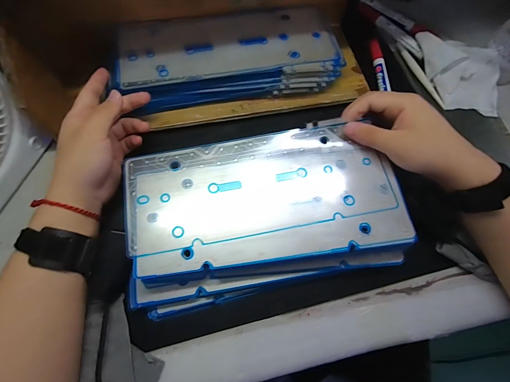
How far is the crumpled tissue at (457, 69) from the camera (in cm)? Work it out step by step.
Endpoints: (417, 33), (497, 116)
Real size ≈ 16.7 cm
Size in the image = √((497 − 417)² + (116 − 33)²) = 115 px
Focal length ≈ 280 px
Depth = focal length × real size / size in the image = 280 × 16.7 / 115 = 40.7 cm
